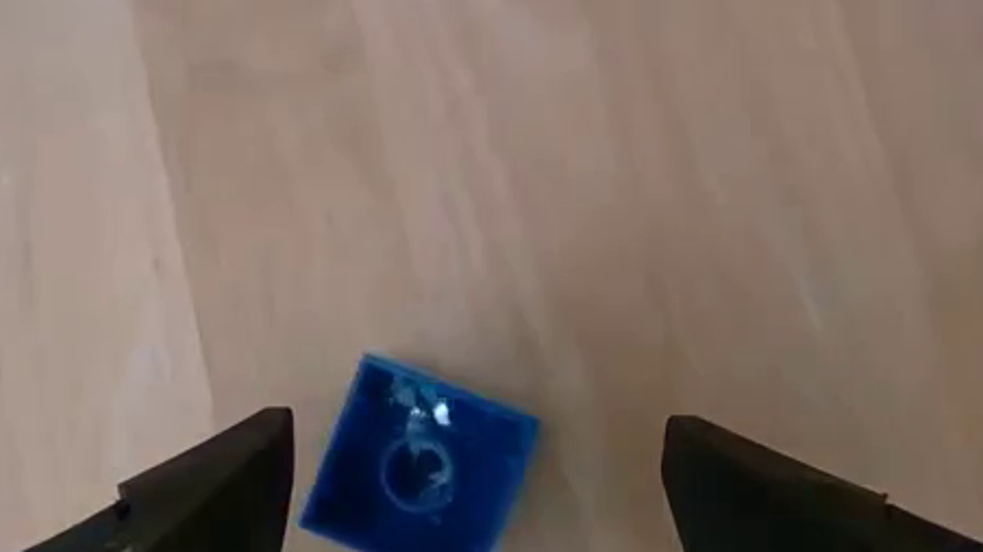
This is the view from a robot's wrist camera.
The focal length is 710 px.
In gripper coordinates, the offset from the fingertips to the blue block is 10 millimeters to the left, 11 millimeters down and 17 millimeters forward.
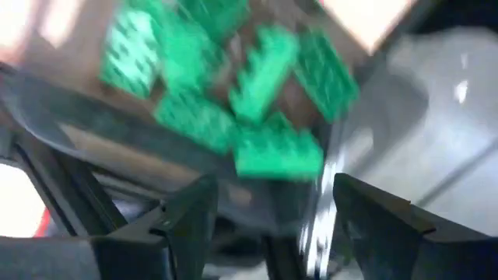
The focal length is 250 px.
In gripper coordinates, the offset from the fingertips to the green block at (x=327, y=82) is 49 millimeters to the right, 33 millimeters up and 104 millimeters forward.
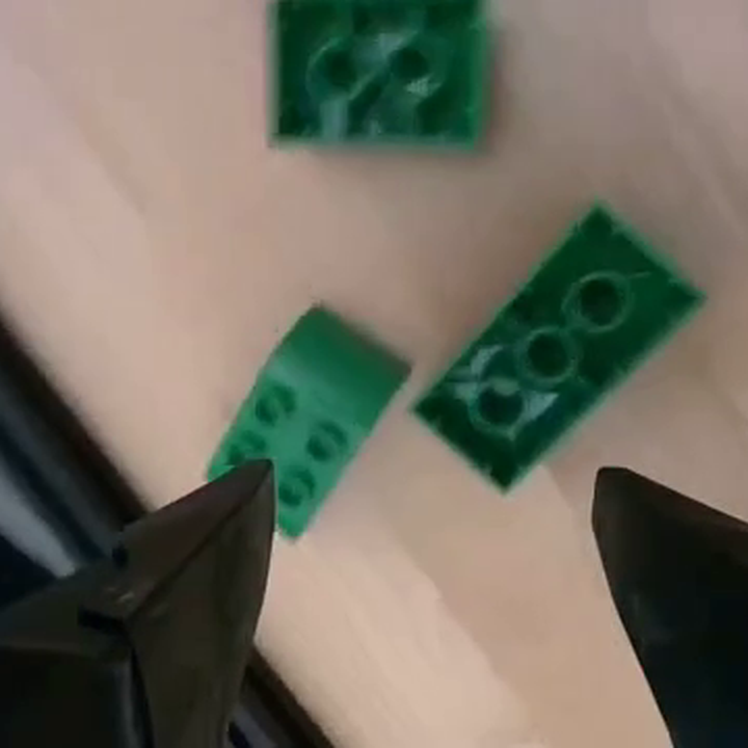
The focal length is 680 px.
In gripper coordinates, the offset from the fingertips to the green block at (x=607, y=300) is 39 millimeters to the right, 22 millimeters up and 47 millimeters forward.
